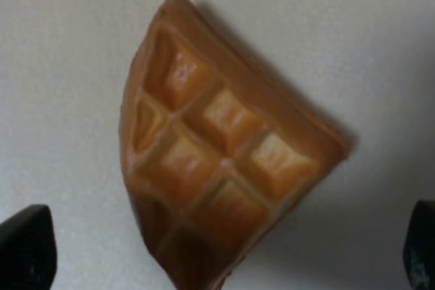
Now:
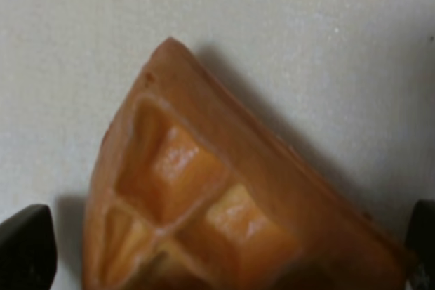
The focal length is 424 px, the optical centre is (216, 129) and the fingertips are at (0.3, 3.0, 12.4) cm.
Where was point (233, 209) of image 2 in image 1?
[221, 108]
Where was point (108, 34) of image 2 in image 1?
out of view
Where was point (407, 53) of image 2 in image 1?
[343, 2]
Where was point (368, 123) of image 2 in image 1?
[318, 55]
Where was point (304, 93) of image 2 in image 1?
[272, 34]
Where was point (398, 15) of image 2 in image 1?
out of view
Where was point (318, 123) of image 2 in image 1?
[282, 56]
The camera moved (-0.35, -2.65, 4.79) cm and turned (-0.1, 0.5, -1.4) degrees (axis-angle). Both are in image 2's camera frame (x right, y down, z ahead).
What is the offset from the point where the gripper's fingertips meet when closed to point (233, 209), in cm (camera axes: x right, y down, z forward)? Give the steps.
Match in image 1: (221, 108)
Lens distortion: small
Corrected for the turn = (221, 108) rotated by (0.1, -0.5, 1.4) degrees = (218, 107)
Disparity in y = 107 - 209 = -102 px
Pixels from centre = 107 - 129 = -22 px
Depth = (focal length * move down - pixels from centre * move ahead) / disparity = (424 * (-2.65) - (-22) * 4.79) / (-102) = (-1123.6 - (-105.38)) / (-102) = -1018.22 / (-102) = 10.0 cm
Right of the camera = (x - centre x) * depth / focal length = (233 - 216) * 10.0 / 424 = 0.4 cm
Down from the camera = (y - centre y) * depth / focal length = (209 - 129) * 10.0 / 424 = 1.9 cm
From the fingertips = (right, down, depth) - fingertips = (0.4, 1.9, 10.0) - (0.3, 3.0, 12.4) = (0.1, -1.1, -2.4) cm
Is that point where the fingertips would close? no
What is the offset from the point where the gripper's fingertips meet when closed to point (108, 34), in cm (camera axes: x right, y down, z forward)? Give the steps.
Match in image 1: out of view, so can't triangulate
Depth ≈ 11.7 cm
Right of the camera = (x - centre x) * depth / focal length = (108 - 216) * 11.7 / 424 = -3.0 cm
Down from the camera = (y - centre y) * depth / focal length = (34 - 129) * 11.7 / 424 = -2.6 cm
From the fingertips = (right, down, depth) - fingertips = (-3.0, -2.6, 11.7) - (0.3, 3.0, 12.4) = (-3.3, -5.6, -0.7) cm
Is that point where the fingertips would close? no
